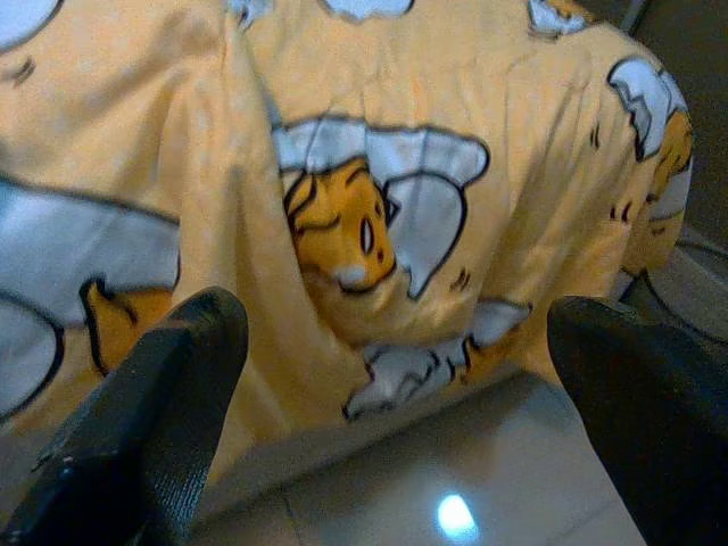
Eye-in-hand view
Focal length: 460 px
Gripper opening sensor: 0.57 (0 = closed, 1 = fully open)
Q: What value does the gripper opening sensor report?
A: The gripper opening sensor reads 0.57.
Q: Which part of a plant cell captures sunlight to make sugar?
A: The chloroplast.
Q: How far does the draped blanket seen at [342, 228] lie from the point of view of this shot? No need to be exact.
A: 36 cm
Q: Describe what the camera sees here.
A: A yellow-orange cloth printed with orange and white cartoon figures hangs in folds over something, possibly a bed. Two dark gripper fingers reach in from the lower left and lower right. Below the cloth is a shiny tiled floor with a bright light reflected in it.
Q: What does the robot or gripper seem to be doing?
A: Probably grasping or straightening the cloth.
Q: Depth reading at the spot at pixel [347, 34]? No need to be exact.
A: 42 cm
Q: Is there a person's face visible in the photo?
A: No, only printed cartoon faces.
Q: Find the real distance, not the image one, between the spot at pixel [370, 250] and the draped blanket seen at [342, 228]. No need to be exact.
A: 3 cm
